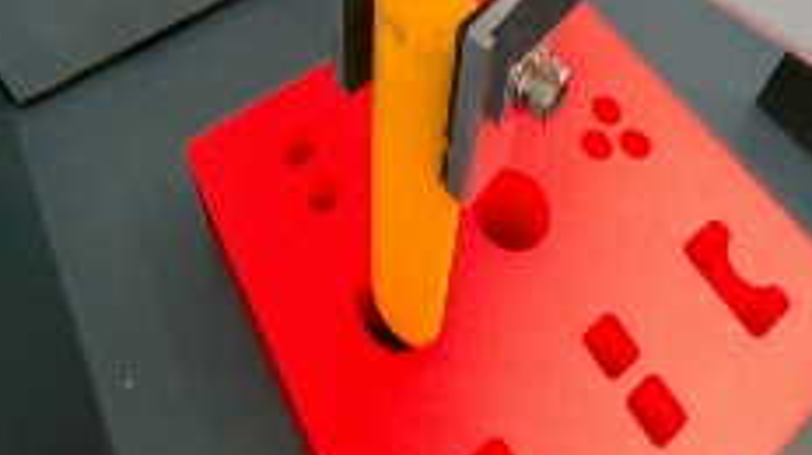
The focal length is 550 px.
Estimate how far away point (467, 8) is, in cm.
13.1
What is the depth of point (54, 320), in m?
0.260
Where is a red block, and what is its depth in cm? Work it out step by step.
Location: (635, 330)
Edges: (302, 435), (789, 221)
Size in pixels = √((789 - 302)² + (435 - 221)²) = 532 px
Real size ≈ 23.4 cm
Depth = focal length · real size / size in pixels = 550 · 23.4 / 532 = 24.2 cm
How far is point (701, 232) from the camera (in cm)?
25.5
